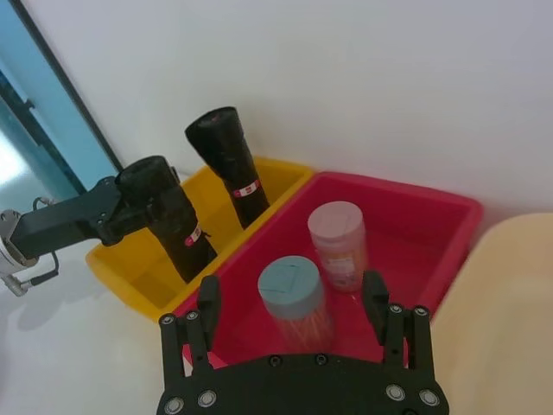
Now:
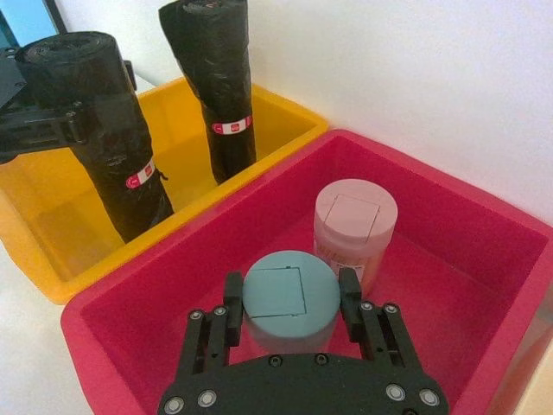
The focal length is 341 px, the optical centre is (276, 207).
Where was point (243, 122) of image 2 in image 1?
[253, 185]
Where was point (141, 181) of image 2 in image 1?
[194, 240]
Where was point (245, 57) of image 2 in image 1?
[243, 143]
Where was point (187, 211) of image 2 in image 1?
[225, 252]
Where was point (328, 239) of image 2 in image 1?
[319, 244]
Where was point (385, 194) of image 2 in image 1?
[351, 206]
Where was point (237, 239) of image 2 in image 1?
[265, 263]
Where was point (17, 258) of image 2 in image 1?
[131, 302]
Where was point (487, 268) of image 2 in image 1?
[446, 240]
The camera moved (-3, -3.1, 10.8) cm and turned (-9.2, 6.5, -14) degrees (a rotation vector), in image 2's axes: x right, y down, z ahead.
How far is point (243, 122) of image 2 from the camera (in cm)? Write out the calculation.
Match in image 1: (253, 185)
Lens distortion: small
Without the rotation = (253, 185) rotated by (9.2, -6.5, 14) degrees = (226, 119)
Shift in x = 226 - 243 = -17 px
Pixels from centre = 226 - 276 = -50 px
Depth = (focal length * move right - pixels from centre * move ahead) / shift = (341 * (-3) - (-50) * 10.8) / (-17) = (-1023 - (-540)) / (-17) = -483 / (-17) = 28.4 cm
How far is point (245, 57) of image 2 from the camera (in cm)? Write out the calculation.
Match in image 1: (243, 143)
Lens distortion: small
Without the rotation = (243, 143) rotated by (9.2, -6.5, 14) degrees = (226, 72)
Shift in x = 226 - 245 = -19 px
Pixels from centre = 226 - 276 = -50 px
Depth = (focal length * move right - pixels from centre * move ahead) / shift = (341 * (-3) - (-50) * 10.8) / (-19) = (-1023 - (-540)) / (-19) = -483 / (-19) = 25.4 cm
